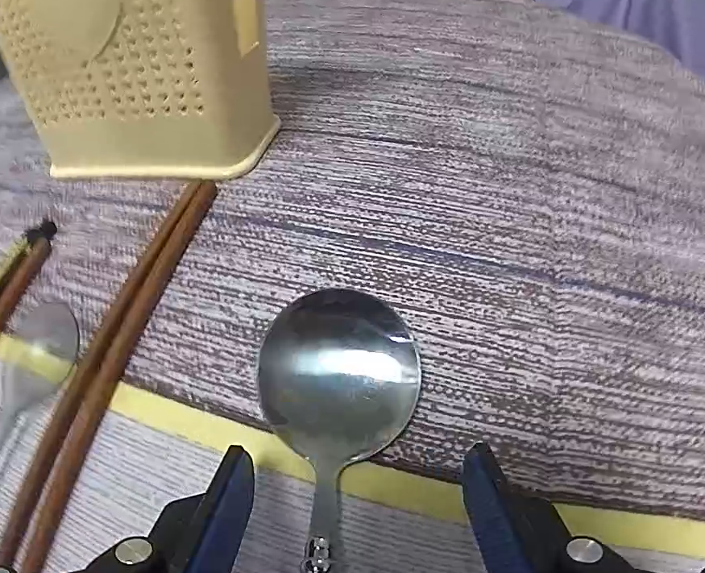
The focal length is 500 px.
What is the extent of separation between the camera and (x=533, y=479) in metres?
0.122

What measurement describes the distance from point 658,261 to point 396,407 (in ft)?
0.422

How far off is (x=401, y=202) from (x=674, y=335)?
0.121 m

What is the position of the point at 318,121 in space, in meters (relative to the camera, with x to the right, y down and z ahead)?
(-0.018, -0.090, 0.259)

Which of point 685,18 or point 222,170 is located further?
point 685,18

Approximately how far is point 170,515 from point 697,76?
1.508 ft

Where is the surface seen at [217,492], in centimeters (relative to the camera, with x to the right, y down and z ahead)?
(-2.8, 4.2, 9.3)

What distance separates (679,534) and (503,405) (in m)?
0.067

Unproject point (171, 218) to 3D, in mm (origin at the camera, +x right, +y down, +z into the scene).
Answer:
(-76, -29, 198)

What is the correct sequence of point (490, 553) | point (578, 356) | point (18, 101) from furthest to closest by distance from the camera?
point (18, 101) → point (578, 356) → point (490, 553)

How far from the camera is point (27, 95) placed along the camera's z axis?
0.675 feet

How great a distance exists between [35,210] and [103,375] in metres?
0.137

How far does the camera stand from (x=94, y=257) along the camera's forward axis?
194 millimetres

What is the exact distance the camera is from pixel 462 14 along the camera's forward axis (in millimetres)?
399

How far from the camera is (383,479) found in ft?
0.412

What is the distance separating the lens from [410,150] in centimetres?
23.4

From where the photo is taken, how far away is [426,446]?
0.132m

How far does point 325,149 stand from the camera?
0.238 meters

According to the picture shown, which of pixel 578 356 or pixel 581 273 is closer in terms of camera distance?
pixel 578 356

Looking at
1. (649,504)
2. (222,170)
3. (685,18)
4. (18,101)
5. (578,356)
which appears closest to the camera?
(649,504)

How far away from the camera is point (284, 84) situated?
0.296 meters

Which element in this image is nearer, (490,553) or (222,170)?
(490,553)

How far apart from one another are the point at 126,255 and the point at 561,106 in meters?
0.252
